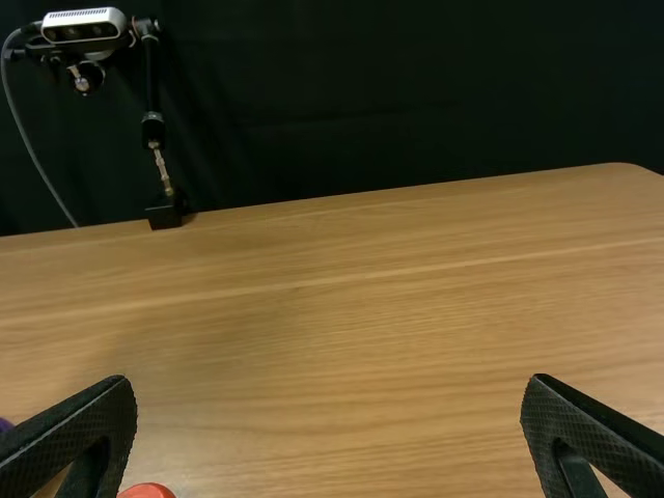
Please report the distance between the lens and the surface at (263, 364). In cm, please. Answer in a sentence.
=> Measured from the camera, the surface at (263, 364) is 32.8 centimetres away.
How far into the scene is the surface at (68, 115), counting from the camera in cm? Answer in a sentence.
=> The distance between the lens and the surface at (68, 115) is 64.8 centimetres.
Does the surface at (599, 158) appear deeper in the image than the surface at (218, 438)? Reply YES or NO.
=> YES
